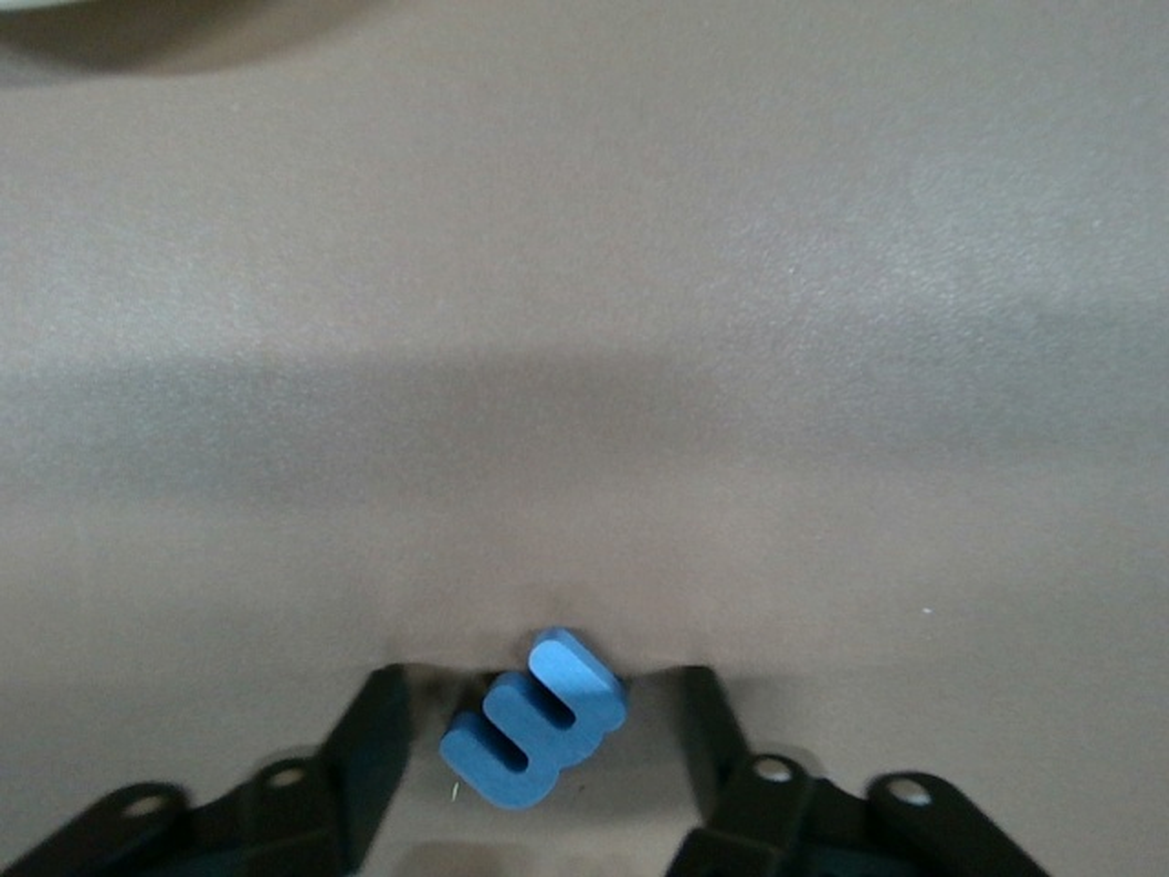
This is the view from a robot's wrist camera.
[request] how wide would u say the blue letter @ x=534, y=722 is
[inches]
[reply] 1.0 inches
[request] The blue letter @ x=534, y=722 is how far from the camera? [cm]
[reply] 14.5 centimeters
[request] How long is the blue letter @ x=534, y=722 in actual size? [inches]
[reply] 1.5 inches
